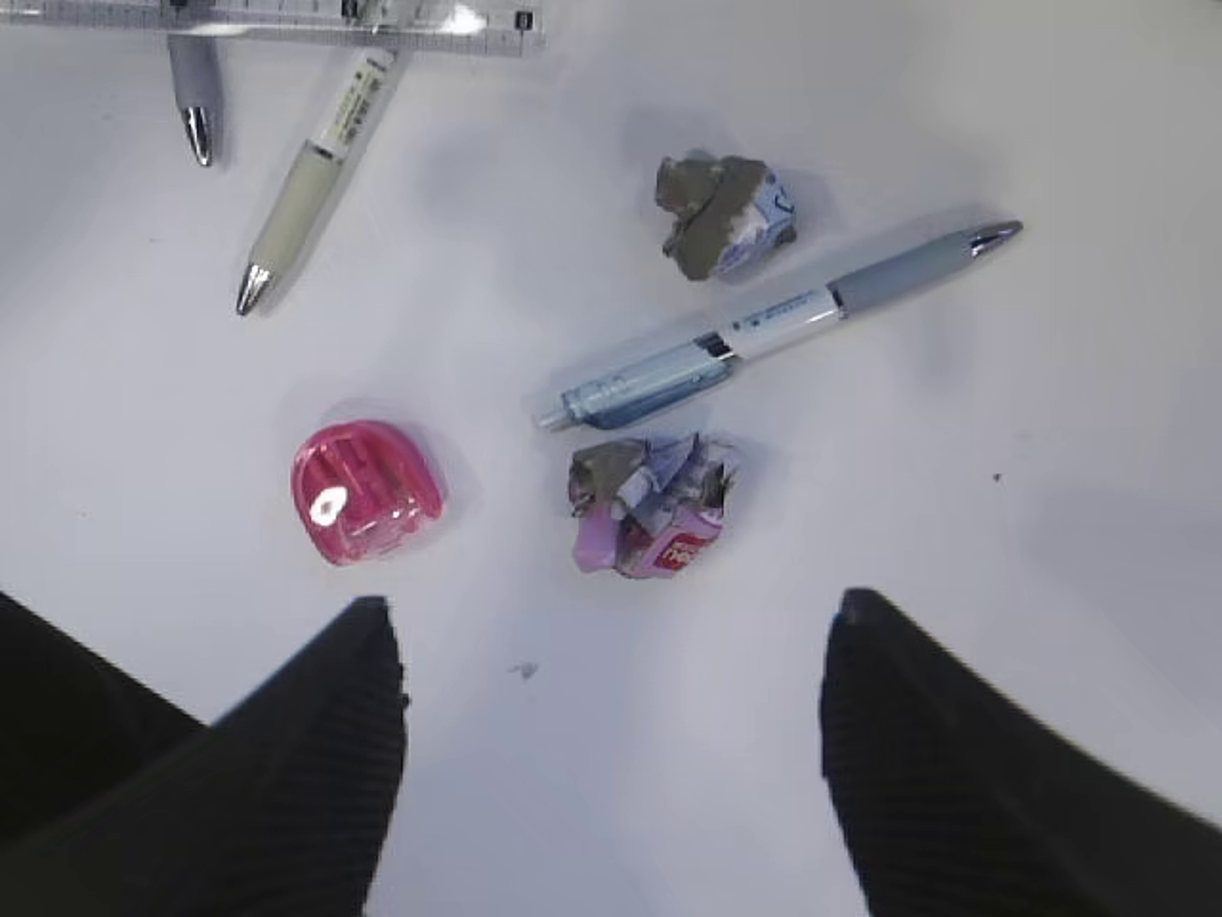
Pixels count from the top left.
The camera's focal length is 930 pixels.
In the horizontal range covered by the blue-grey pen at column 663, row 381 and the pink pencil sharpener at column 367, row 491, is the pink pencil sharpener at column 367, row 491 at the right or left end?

left

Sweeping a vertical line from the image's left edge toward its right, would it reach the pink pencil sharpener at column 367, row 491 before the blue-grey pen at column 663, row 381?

yes

